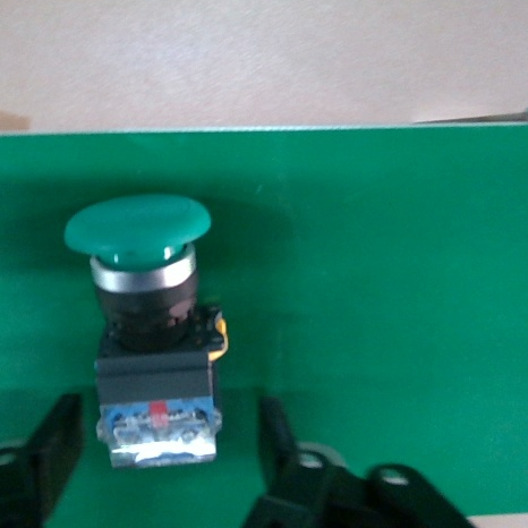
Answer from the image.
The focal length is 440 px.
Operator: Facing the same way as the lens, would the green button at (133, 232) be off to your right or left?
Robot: left
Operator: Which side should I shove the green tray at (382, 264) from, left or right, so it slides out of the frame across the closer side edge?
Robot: left
